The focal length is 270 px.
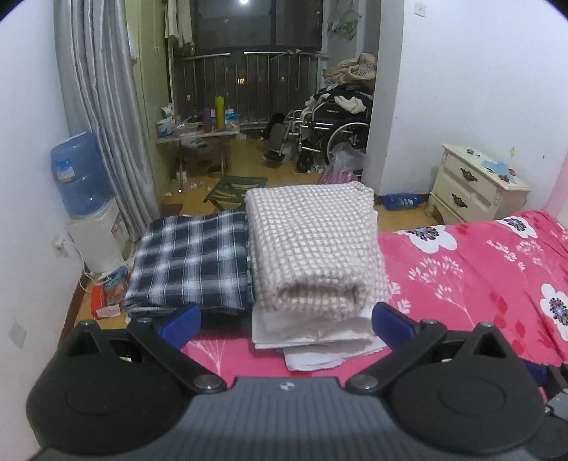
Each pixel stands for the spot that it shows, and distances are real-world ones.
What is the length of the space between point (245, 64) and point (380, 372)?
3139 millimetres

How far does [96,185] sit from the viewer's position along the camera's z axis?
101.9 cm

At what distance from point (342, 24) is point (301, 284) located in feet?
9.522

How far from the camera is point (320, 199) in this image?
1.694 feet

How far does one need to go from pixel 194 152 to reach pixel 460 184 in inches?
90.48

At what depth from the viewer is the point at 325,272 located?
357mm

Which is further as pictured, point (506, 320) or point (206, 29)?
point (206, 29)

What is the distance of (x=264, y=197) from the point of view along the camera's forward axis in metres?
0.513

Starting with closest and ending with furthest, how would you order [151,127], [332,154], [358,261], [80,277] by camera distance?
[358,261] → [80,277] → [151,127] → [332,154]

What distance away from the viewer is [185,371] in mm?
63

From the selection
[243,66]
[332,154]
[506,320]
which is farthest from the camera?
[243,66]

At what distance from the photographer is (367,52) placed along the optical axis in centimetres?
187.2

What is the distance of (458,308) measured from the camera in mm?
548

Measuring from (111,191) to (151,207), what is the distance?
0.970 ft

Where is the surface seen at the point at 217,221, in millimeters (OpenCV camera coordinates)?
(-138, -41, 518)

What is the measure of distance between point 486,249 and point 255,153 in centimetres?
221.6

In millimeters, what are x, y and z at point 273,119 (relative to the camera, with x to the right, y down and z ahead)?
(-107, -1071, 2146)

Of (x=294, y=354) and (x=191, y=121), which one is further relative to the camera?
(x=191, y=121)

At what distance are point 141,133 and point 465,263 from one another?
61.22 inches

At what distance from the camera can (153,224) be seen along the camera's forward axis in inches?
21.28

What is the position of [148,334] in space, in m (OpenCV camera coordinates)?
(-0.049, 0.033, 0.081)

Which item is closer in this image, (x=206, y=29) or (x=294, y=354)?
(x=294, y=354)

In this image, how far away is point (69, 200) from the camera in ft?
3.080
